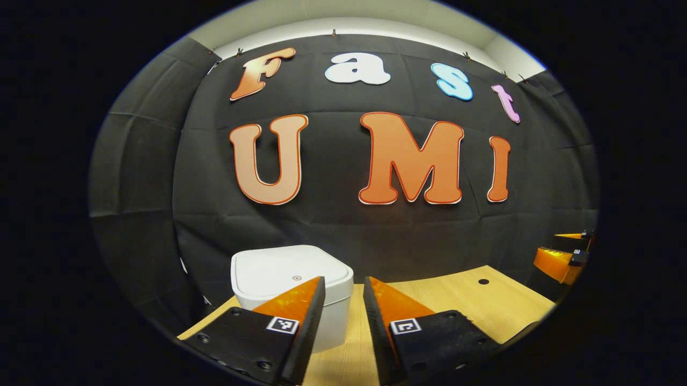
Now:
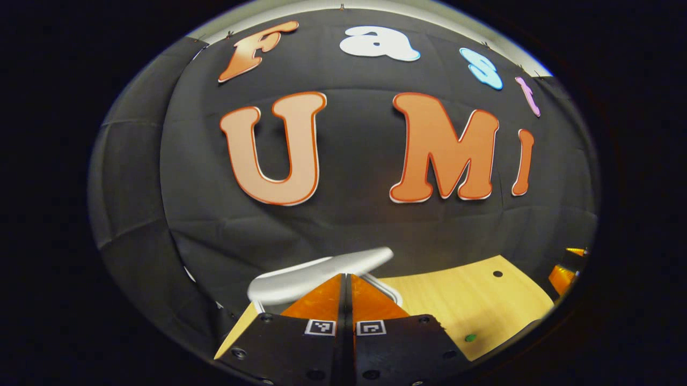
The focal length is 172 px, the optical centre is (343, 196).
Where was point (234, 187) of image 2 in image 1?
[235, 188]
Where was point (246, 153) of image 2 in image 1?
[245, 157]
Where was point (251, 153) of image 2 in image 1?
[252, 161]
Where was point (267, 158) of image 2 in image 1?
[263, 166]
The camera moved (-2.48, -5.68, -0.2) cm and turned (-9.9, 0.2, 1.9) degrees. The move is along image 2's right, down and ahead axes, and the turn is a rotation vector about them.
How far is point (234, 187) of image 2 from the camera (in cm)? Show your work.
Match in image 1: (235, 188)
Lens distortion: too large to triangulate
Depth ≈ 44.8 cm
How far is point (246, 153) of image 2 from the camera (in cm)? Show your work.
Match in image 1: (245, 157)
Lens distortion: too large to triangulate
Depth ≈ 40.2 cm
